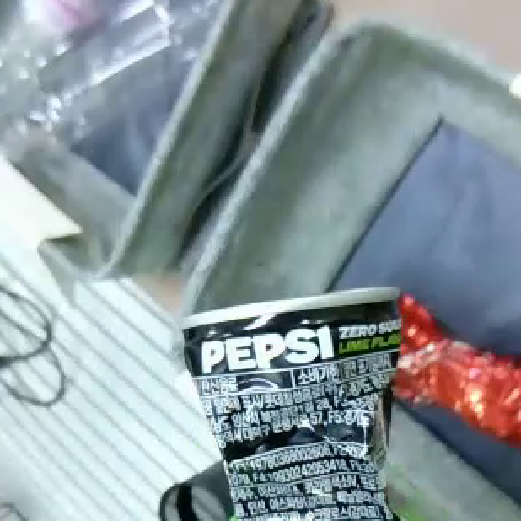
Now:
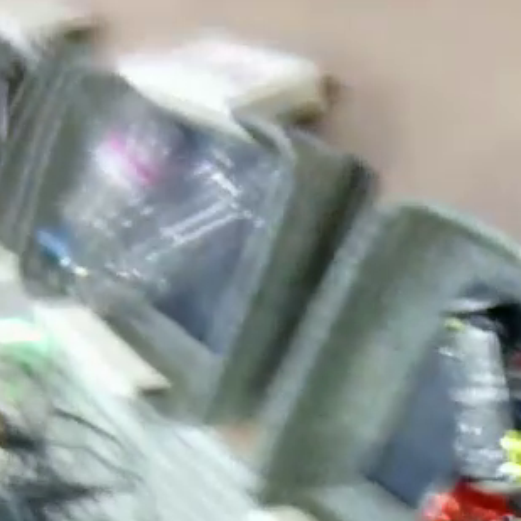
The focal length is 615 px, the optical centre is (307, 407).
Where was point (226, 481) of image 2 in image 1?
[147, 337]
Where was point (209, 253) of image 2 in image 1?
[134, 88]
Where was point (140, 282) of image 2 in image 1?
[57, 124]
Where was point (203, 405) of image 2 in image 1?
[121, 252]
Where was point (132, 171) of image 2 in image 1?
[57, 9]
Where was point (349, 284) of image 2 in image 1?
[297, 109]
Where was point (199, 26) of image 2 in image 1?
out of view
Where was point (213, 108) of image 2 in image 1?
out of view
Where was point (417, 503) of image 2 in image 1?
hidden
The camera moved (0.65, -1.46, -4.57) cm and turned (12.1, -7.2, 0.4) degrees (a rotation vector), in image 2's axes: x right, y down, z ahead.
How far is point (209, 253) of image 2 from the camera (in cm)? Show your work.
Same point in image 1: (134, 88)
Lens distortion: too large to triangulate
Depth by eye ~ 48.7 cm
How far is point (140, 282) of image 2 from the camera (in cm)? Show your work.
Same point in image 1: (57, 124)
Lens distortion: too large to triangulate
Depth by eye ~ 52.1 cm
